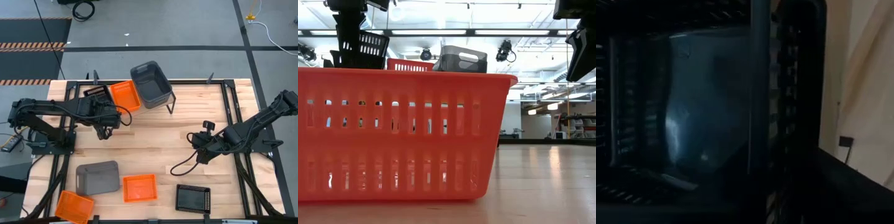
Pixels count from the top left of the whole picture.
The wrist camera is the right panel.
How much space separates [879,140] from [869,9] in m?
0.141

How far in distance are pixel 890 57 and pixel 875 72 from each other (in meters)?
0.020

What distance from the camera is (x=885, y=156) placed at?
0.297 m

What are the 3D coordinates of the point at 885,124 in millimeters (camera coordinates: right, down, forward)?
(153, 14, 291)

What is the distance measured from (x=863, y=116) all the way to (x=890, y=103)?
31 mm

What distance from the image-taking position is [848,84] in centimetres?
30.0

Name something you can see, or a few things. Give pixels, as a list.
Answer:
- black basket [636, 95]

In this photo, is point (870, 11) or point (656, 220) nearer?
point (656, 220)

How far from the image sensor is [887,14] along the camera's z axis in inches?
10.64

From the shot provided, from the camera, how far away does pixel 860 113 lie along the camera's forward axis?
11.78 inches

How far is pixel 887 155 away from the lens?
296 mm

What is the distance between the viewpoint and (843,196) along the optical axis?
2.50 inches

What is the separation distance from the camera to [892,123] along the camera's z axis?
0.287 metres

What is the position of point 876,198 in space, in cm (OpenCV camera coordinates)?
(3.0, 2.0, 6.1)

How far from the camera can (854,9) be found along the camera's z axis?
0.924 ft

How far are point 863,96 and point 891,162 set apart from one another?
7.9 centimetres

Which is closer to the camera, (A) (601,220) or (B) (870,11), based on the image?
(A) (601,220)
